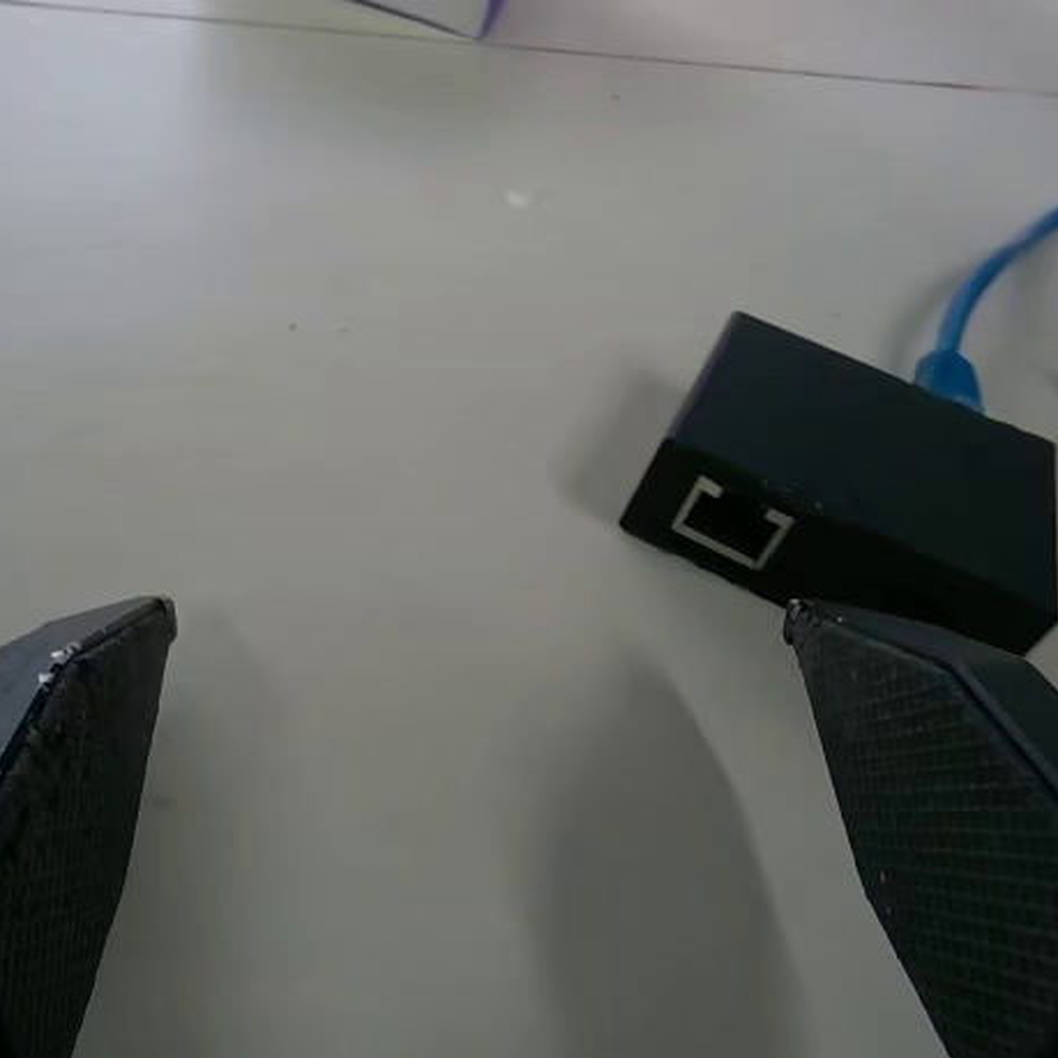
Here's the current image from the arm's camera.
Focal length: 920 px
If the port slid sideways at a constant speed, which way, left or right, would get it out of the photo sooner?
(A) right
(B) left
(A)
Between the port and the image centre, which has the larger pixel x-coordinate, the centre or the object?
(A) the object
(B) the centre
(A)
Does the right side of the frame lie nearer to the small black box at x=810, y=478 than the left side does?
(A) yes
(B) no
(A)
